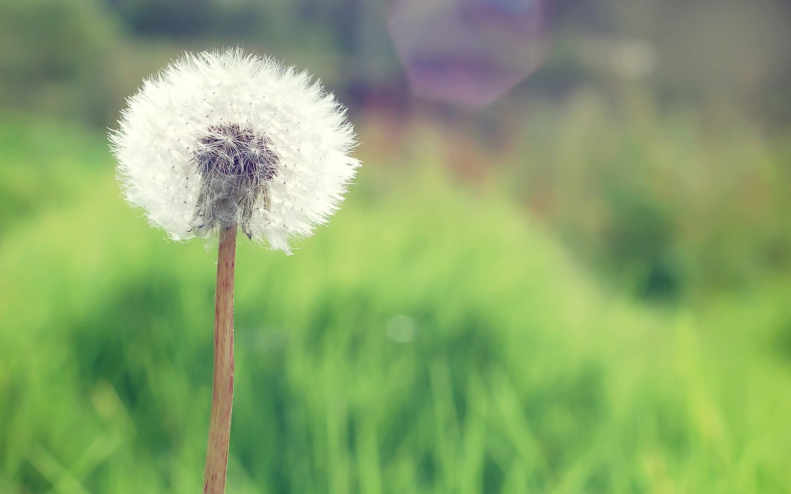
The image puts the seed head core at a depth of 127mm.
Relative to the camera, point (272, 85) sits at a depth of 135mm.
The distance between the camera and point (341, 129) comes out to 140mm.
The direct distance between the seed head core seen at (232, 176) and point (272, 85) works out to 20mm.
